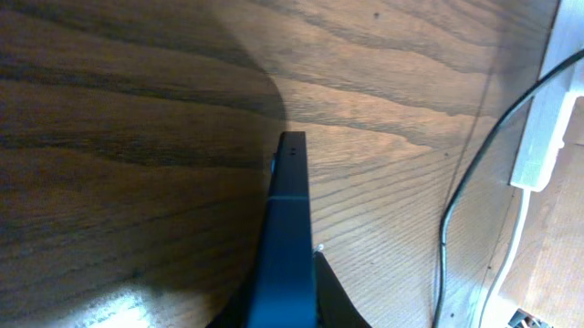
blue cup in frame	False.
